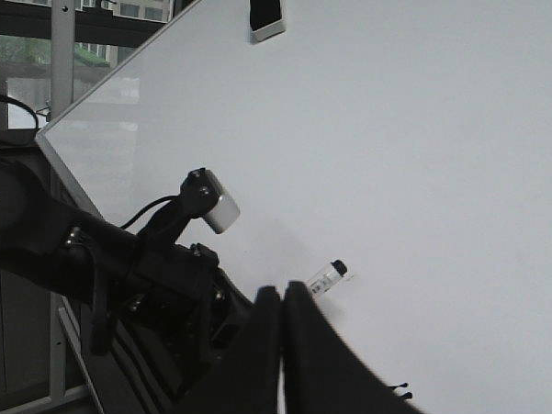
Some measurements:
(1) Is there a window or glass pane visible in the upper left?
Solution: Yes, there is glass in the upper left with a view outside.
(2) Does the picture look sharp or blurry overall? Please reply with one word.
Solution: Sharp
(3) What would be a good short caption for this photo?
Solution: Robot gripper facing a whiteboard
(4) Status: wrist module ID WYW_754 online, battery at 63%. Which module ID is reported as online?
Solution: WYW_754
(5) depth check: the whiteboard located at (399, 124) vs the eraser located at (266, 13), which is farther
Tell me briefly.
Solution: Farther: the eraser
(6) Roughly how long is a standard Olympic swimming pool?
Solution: An Olympic swimming pool is 50 metres long.
